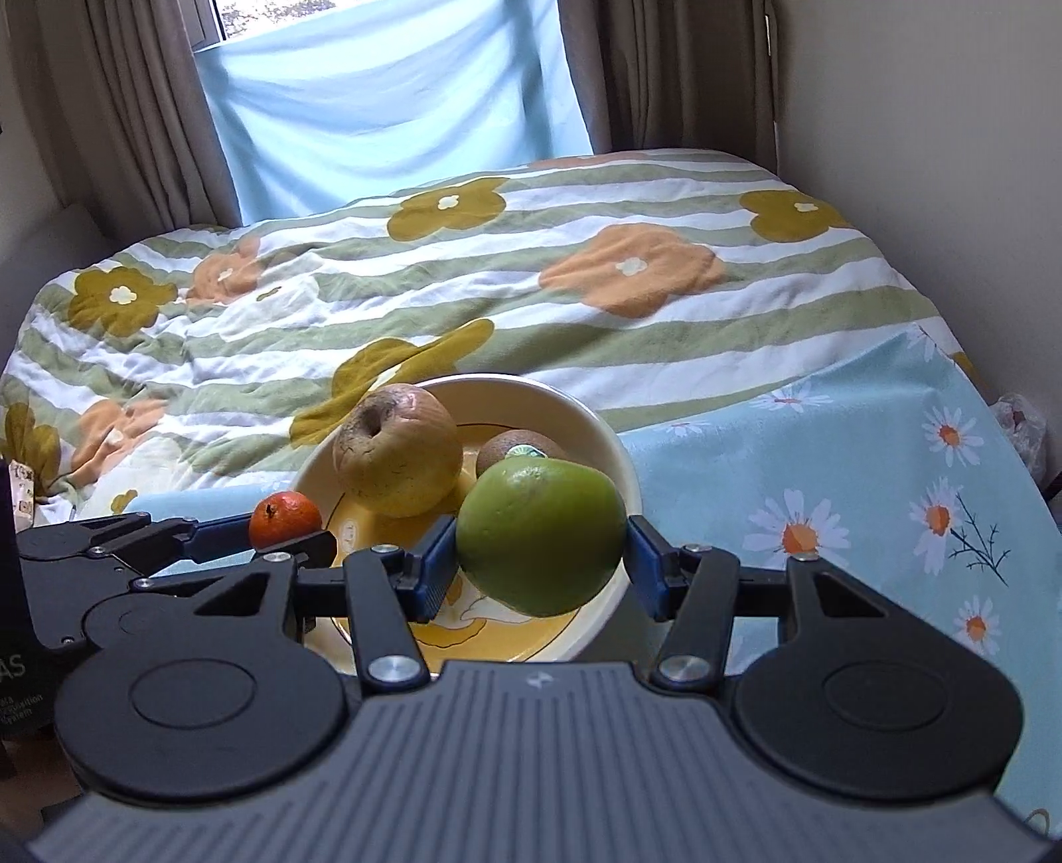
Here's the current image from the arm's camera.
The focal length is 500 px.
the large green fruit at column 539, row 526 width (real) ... 1.7 inches
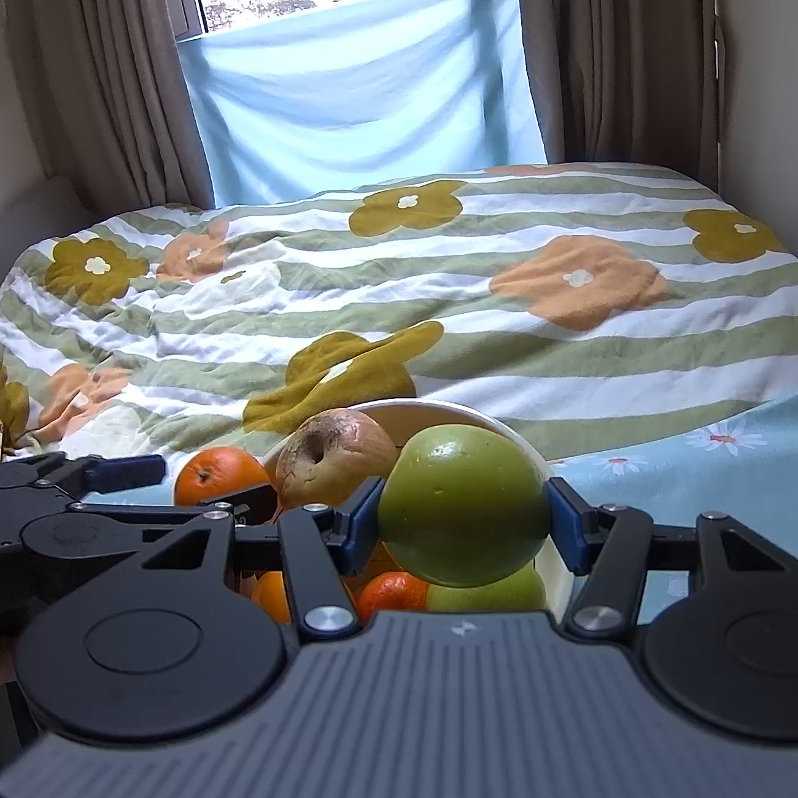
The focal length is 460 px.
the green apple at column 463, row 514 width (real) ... 1.8 inches
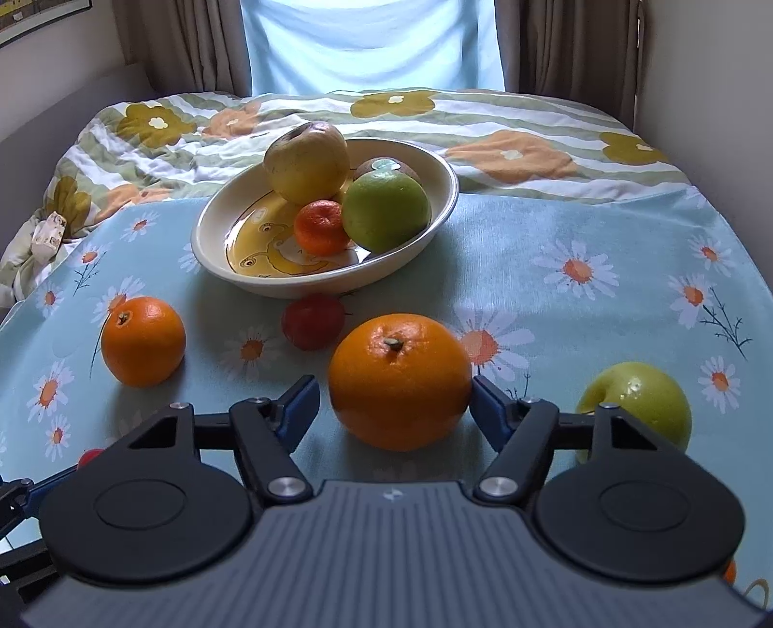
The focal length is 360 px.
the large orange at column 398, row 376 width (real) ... 2.0 inches
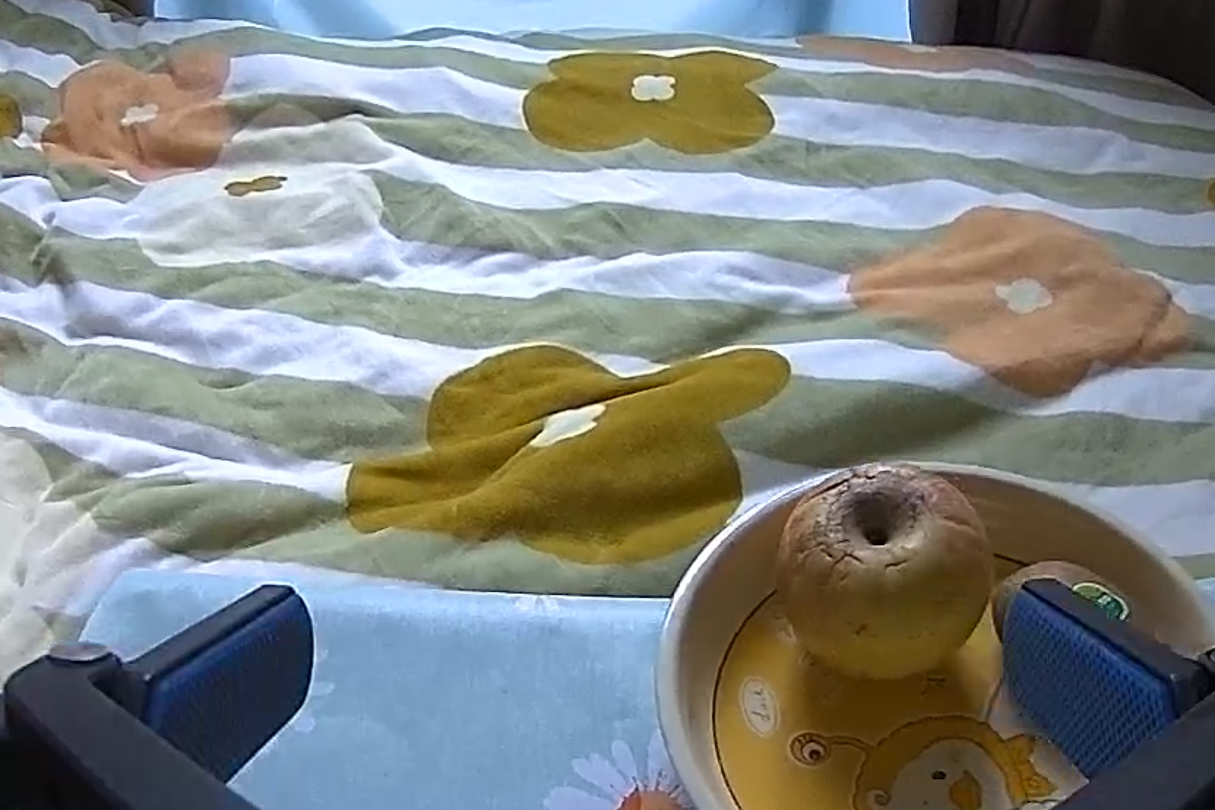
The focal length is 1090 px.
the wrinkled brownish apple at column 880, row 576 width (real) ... 2.7 inches
